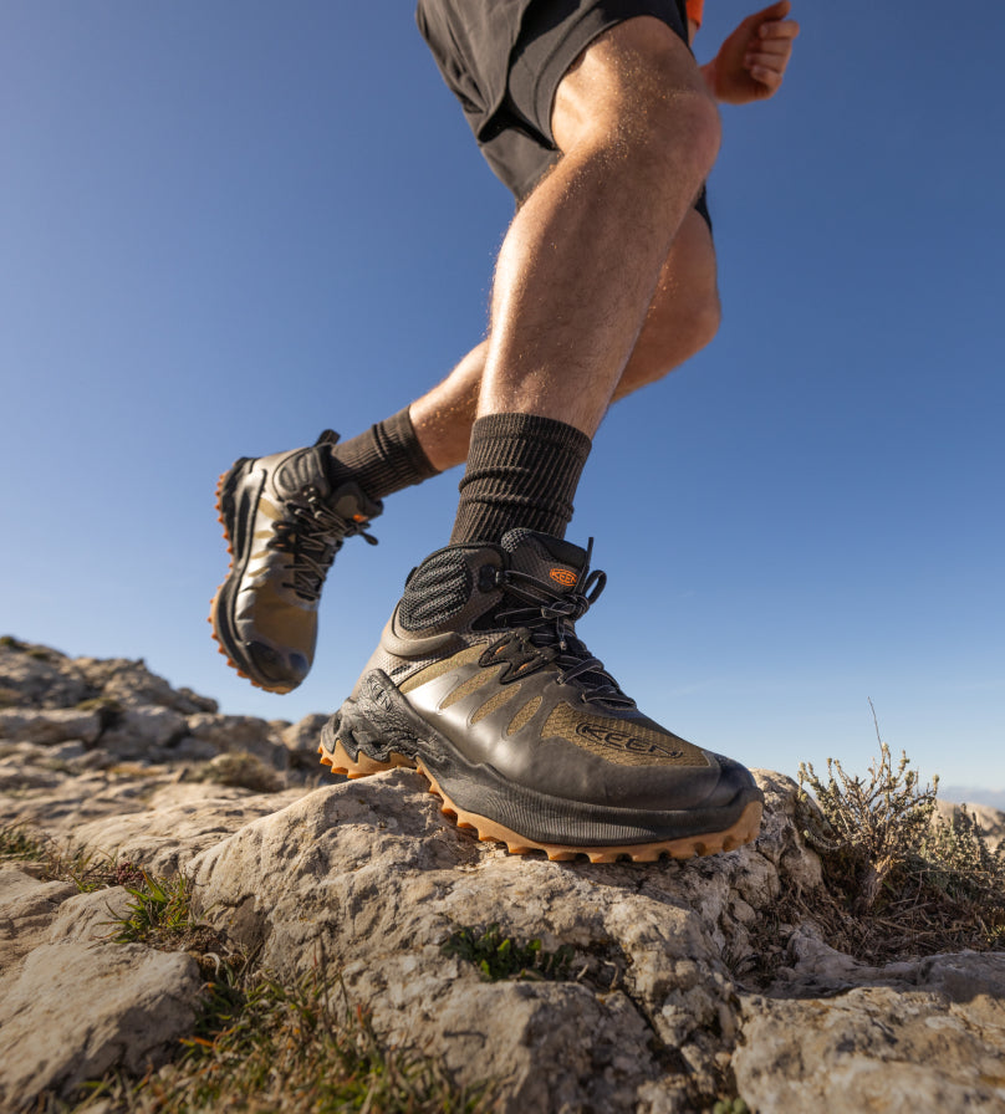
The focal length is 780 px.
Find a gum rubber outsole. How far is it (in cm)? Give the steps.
Pixel: (552, 852)
Endpoints: (321, 762), (750, 841)
Size in pixels = √((750 − 321)² + (841 − 762)²) = 436 px
Actual size ≈ 25.4 cm
Depth = focal length × actual size ÷ size in pixels = 780 × 25.4 ÷ 436 = 45.4 cm
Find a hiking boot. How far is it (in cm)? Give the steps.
Pixel: (529, 716)
Endpoints: (391, 619), (734, 847)
Size in pixels = √((734 − 391)² + (847 − 619)²) = 412 px
Actual size ≈ 27.1 cm
Depth = focal length × actual size ÷ size in pixels = 780 × 27.1 ÷ 412 = 51.3 cm
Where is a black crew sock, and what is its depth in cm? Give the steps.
Pixel: (519, 478)
Endpoints: (453, 545), (570, 425)
Size in pixels = √((570 − 453)² + (545 − 425)²) = 168 px
Actual size ≈ 11.9 cm
Depth = focal length × actual size ÷ size in pixels = 780 × 11.9 ÷ 168 = 55.2 cm
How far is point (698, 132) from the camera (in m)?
0.581
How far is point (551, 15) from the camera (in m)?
0.626
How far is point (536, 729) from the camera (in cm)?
48.9
